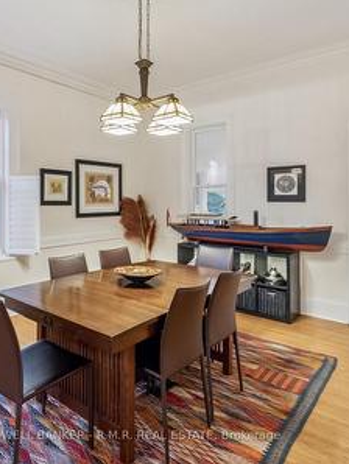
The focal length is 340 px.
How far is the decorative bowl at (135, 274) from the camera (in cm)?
251.8
